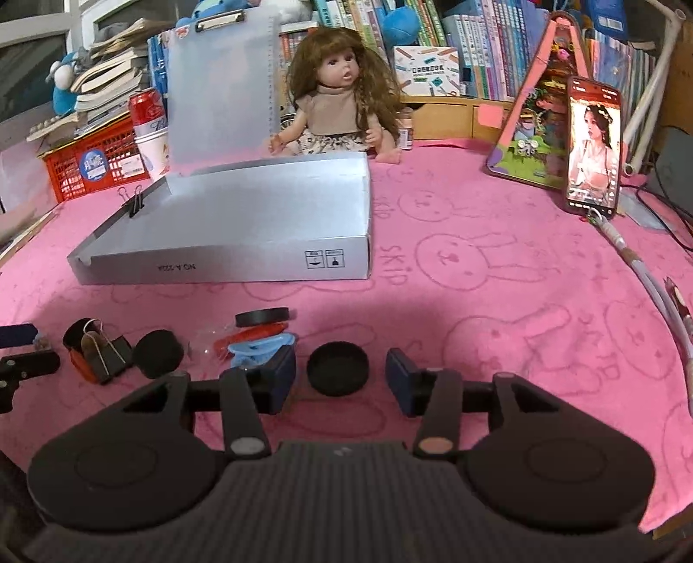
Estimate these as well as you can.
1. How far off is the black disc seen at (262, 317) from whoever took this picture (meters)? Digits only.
0.186
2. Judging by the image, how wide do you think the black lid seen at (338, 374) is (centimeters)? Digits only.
3.3
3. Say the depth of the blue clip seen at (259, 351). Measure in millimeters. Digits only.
172
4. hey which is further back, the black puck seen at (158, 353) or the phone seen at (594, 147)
phone
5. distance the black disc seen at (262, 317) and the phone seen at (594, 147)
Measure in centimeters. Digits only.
38.8
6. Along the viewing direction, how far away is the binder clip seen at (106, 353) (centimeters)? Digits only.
16.8
